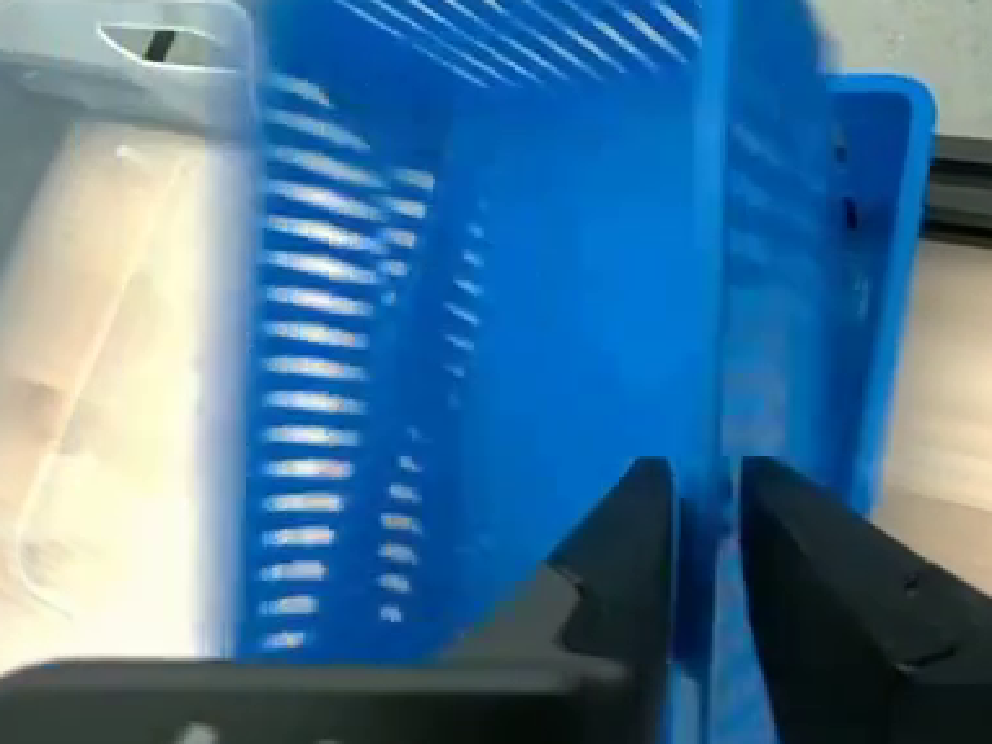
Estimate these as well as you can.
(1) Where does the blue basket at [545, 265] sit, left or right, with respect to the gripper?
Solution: left
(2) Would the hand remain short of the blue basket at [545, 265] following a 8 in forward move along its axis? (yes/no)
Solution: No.
